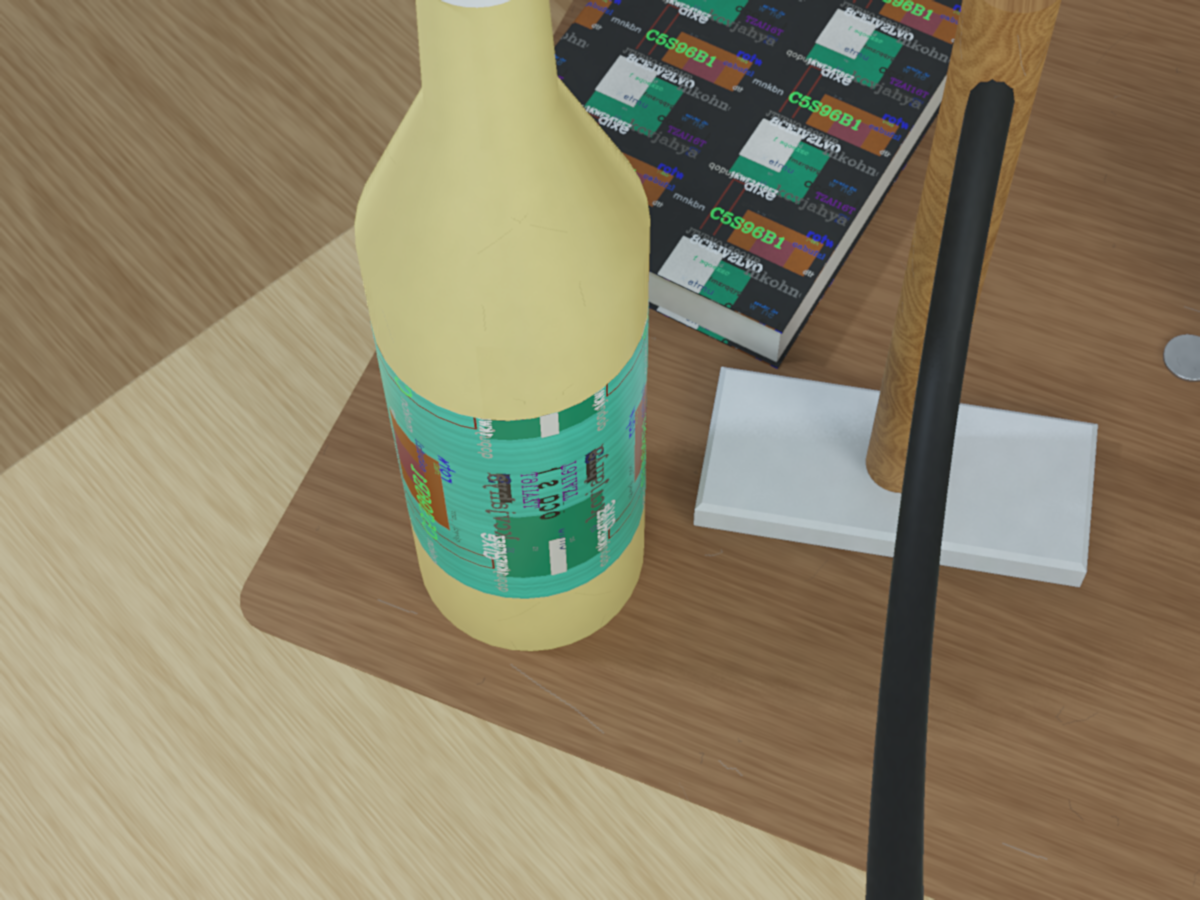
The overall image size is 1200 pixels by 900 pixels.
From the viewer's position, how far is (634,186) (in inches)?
20.35

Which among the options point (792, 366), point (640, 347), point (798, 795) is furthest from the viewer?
point (792, 366)

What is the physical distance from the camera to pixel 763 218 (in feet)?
2.362

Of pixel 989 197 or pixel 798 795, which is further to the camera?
pixel 798 795

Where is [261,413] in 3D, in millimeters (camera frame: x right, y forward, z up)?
(-119, 711, 13)

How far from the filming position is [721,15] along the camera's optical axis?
0.766m

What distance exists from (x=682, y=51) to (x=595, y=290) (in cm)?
27.9

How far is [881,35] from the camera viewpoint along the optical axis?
2.496ft

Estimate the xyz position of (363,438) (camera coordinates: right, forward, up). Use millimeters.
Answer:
(-82, 705, 4)

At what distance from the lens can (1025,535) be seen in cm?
66.7

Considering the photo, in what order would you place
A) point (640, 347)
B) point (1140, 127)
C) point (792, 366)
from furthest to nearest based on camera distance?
1. point (1140, 127)
2. point (792, 366)
3. point (640, 347)

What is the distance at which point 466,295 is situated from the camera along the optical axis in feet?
1.623

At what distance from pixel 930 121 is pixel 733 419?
0.527ft

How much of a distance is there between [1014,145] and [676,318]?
22.6 cm

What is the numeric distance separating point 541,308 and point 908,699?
13.0 cm

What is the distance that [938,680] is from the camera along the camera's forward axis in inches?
25.92

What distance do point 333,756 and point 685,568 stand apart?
0.132m

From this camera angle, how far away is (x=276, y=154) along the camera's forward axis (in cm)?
167.6

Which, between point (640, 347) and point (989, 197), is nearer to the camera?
point (989, 197)

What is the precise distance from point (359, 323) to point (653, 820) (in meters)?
0.213

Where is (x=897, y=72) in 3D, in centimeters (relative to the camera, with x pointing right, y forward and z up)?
(11.0, 75.2, 14.0)

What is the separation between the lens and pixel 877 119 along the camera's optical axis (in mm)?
741

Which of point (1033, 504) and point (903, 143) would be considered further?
point (903, 143)
